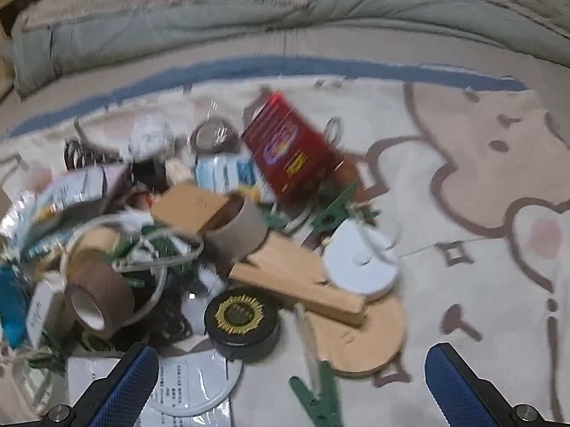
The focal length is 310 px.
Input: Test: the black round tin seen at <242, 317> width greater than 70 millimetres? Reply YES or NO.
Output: NO
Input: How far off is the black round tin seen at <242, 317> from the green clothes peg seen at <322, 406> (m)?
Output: 0.070 metres
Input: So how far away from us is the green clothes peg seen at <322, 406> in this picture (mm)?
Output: 164 millimetres
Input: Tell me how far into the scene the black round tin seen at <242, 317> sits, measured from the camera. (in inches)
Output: 7.0 inches
